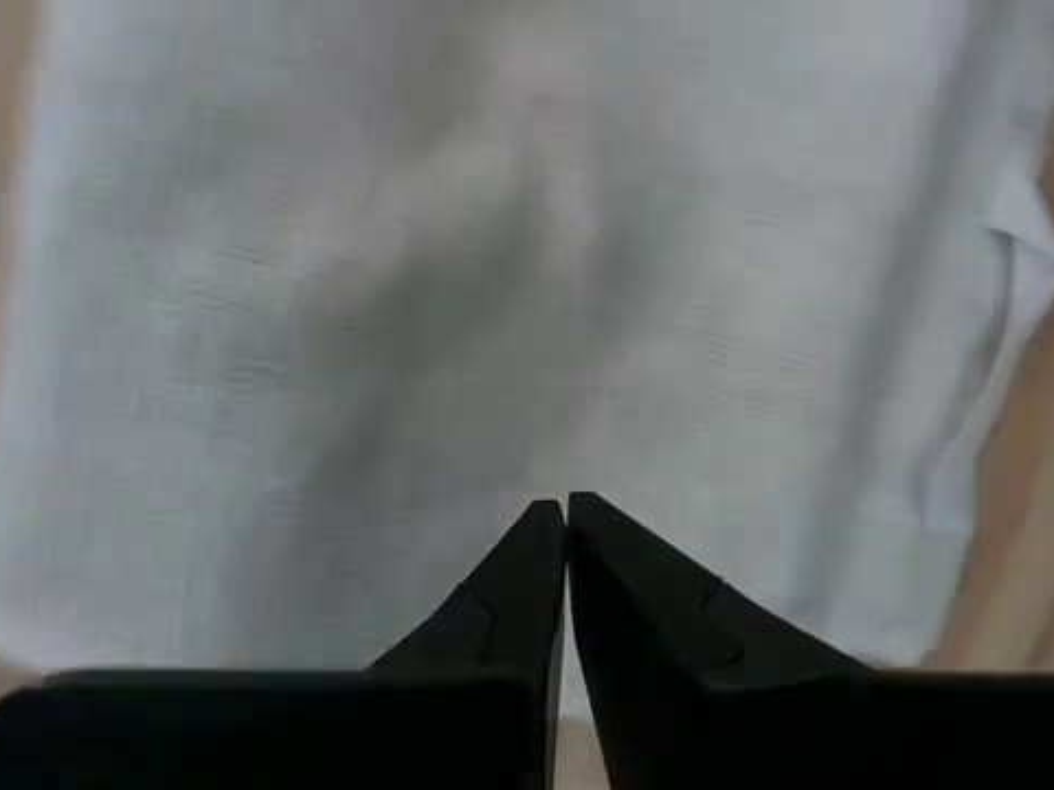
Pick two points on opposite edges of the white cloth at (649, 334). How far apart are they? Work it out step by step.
Real span ~ 21.1 cm
Edge pixels: (5, 334), (1028, 334)
Apparent span = 1028 - 5 = 1023 px
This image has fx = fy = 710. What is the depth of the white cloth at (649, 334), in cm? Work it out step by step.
Depth = focal length * real span / apparent span = 710 * 21.1 / 1023 = 14.6 cm
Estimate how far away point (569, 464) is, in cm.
14.5
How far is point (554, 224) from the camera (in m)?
0.138
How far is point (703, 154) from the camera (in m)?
0.143
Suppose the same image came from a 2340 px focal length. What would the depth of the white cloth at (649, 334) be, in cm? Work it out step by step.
Depth = focal length * real span / apparent span = 2340 * 21.1 / 1023 = 48.3 cm
